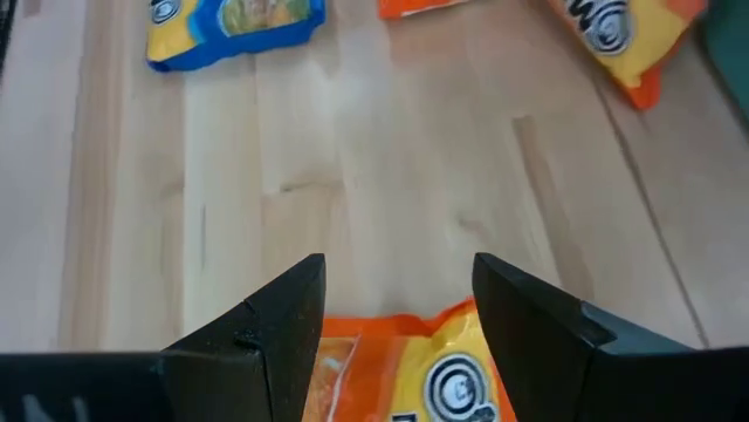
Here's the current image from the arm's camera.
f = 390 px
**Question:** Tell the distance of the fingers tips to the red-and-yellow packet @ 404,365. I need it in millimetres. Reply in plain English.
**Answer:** The distance from the fingertips to the red-and-yellow packet @ 404,365 is 47 mm.

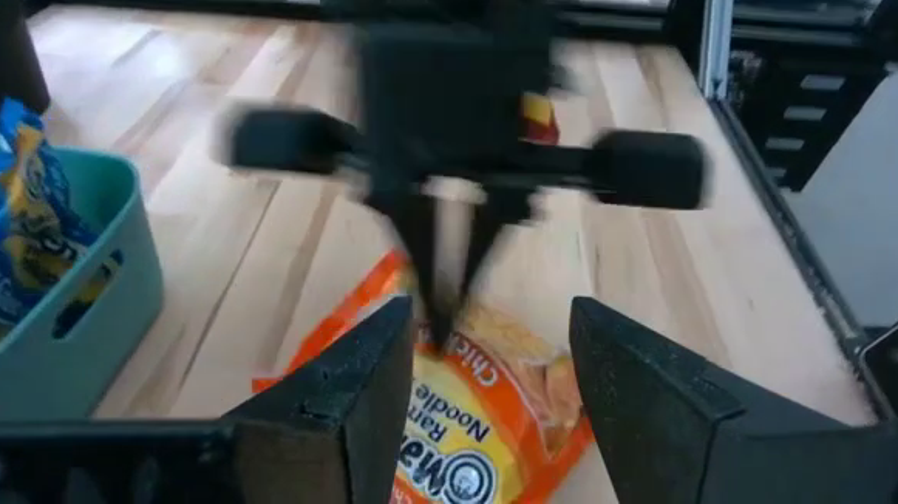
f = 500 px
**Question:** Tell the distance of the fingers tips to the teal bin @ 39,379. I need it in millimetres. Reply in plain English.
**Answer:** The distance from the fingertips to the teal bin @ 39,379 is 205 mm.

